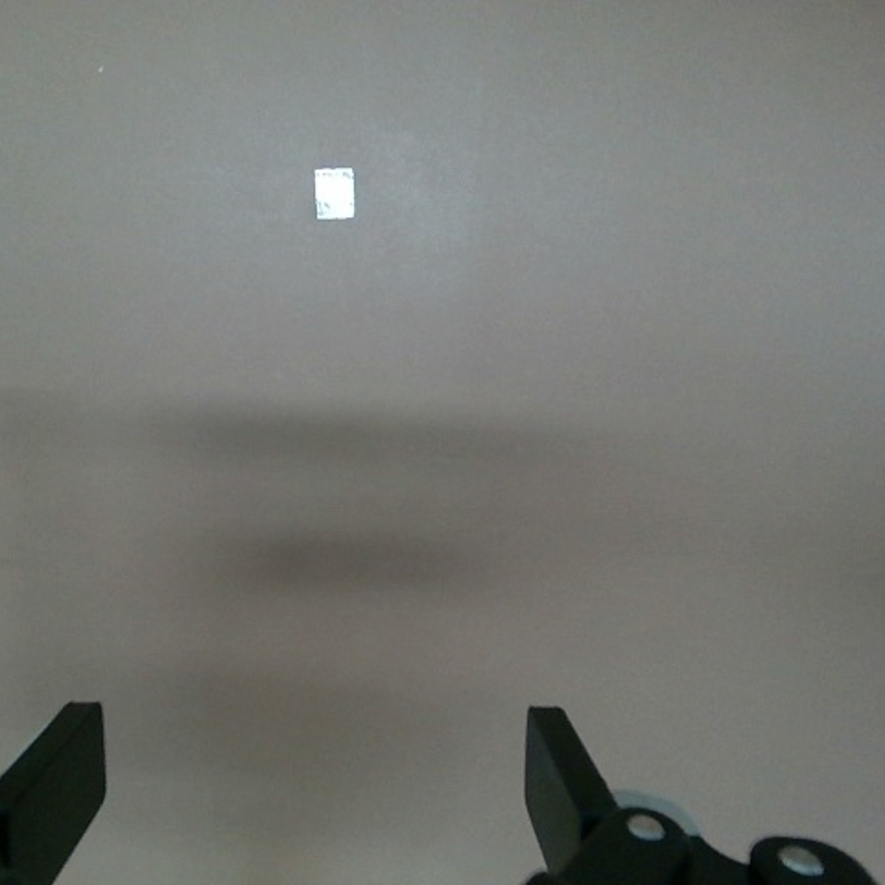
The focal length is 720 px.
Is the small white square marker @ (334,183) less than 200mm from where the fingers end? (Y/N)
N.

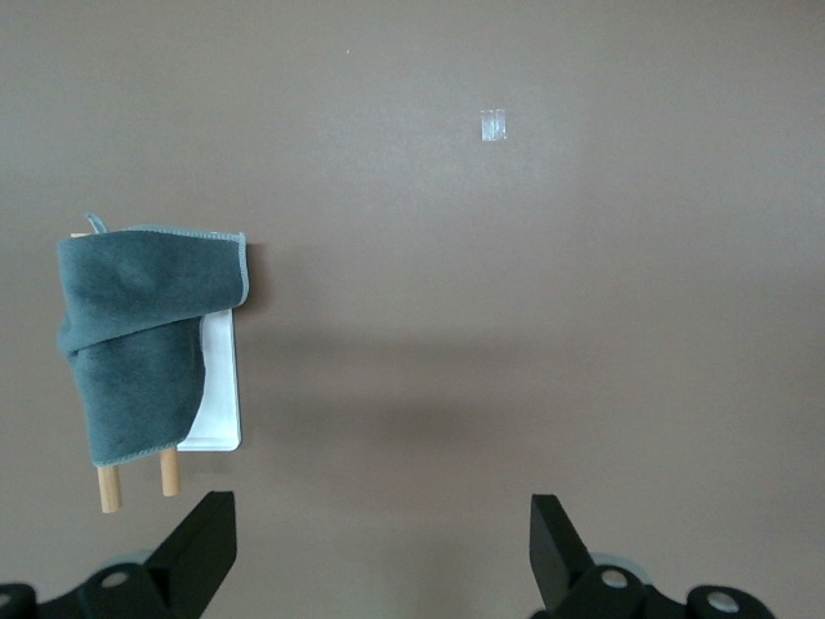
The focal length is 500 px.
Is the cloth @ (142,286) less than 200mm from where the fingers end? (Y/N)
N.

